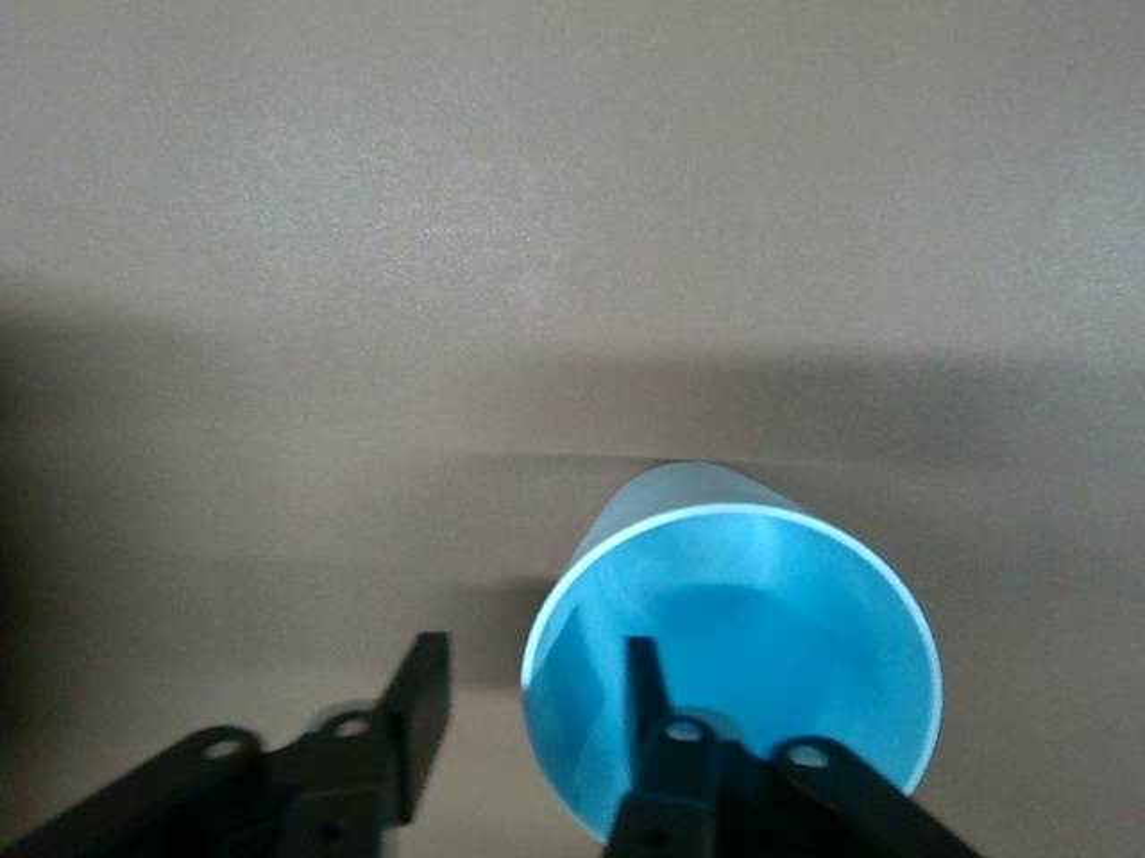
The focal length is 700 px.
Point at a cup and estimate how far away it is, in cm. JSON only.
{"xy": [789, 635], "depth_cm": 18.7}
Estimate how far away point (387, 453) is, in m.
0.209
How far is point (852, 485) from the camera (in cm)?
20.2
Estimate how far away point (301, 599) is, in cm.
21.9
